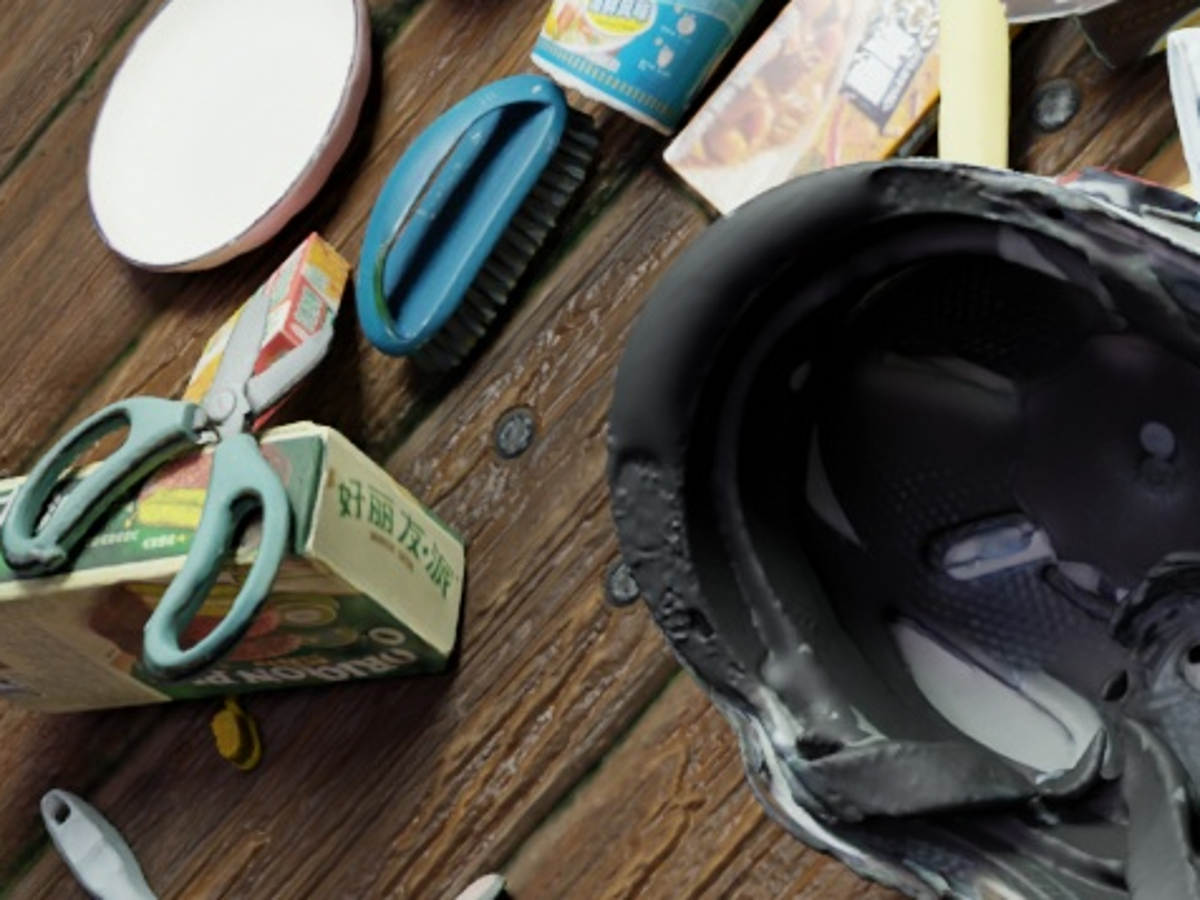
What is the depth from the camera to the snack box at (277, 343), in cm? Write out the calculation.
Edges: (348, 263), (198, 421)
Real size across the view ≈ 9.9 cm
Apparent size = √((348 − 198)² + (421 − 263)²) = 218 px
Focal length ≈ 2310 px
Depth = focal length × real size ÷ apparent size = 2310 × 9.9 ÷ 218 = 104.9 cm
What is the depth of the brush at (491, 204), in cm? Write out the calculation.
Edges: (549, 78), (377, 350)
Real size across the view ≈ 14.3 cm
Apparent size = √((549 − 377)² + (350 − 78)²) = 322 px
Depth = focal length × real size ÷ apparent size = 2310 × 14.3 ÷ 322 = 102.6 cm
